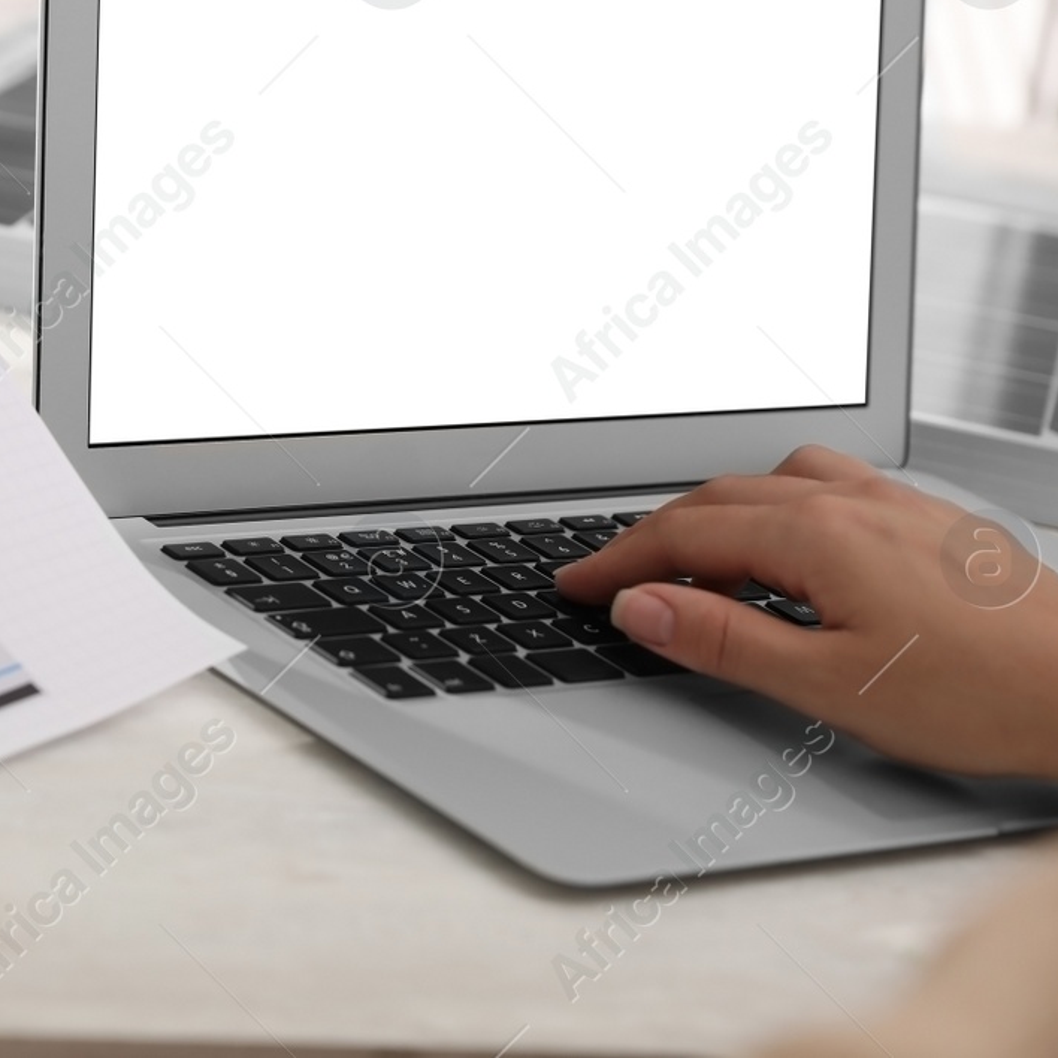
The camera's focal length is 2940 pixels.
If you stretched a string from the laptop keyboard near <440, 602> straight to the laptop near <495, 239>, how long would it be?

12.4 cm.

